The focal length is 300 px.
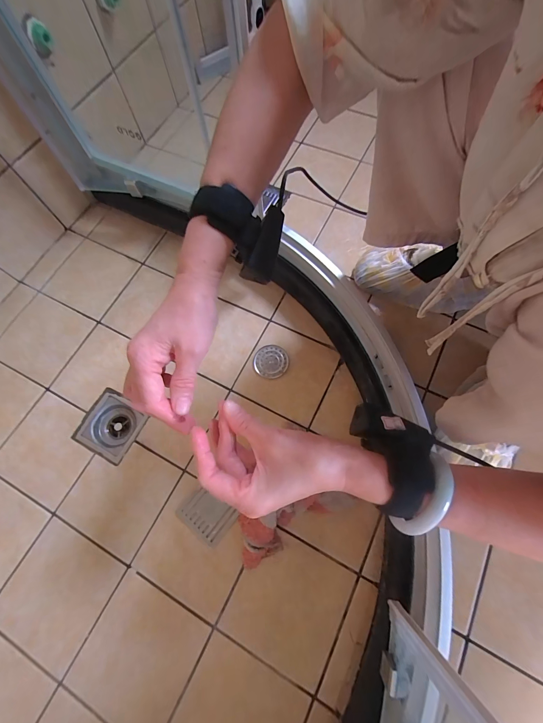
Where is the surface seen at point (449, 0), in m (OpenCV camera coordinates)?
(0.103, -0.209, 0.174)

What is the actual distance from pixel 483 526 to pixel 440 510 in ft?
0.10

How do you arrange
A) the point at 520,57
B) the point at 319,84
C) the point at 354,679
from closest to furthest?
the point at 520,57, the point at 319,84, the point at 354,679

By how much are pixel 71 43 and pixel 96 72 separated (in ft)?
0.15

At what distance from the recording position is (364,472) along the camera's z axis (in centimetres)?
23.2

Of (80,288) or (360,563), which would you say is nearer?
(360,563)

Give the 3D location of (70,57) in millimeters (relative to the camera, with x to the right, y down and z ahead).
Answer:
(-326, -493, 487)

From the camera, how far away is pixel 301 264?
1.660 ft

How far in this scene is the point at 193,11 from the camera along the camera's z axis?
631mm

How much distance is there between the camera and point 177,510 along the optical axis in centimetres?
46.1

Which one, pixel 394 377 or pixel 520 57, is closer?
pixel 520 57

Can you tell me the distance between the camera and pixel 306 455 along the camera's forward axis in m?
0.23

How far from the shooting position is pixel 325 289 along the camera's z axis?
490mm

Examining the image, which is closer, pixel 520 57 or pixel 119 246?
pixel 520 57

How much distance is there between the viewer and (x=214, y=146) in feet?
0.80

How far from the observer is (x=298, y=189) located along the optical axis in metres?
0.62

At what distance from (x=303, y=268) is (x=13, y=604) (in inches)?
26.09

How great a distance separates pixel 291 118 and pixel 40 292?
587 mm

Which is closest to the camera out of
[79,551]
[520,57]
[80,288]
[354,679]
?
[520,57]

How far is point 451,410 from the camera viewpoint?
11.01 inches

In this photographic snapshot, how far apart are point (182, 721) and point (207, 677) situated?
0.169 feet

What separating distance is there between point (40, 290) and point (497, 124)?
2.394ft

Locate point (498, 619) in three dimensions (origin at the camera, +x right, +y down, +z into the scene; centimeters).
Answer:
(29.9, 34.0, 39.6)
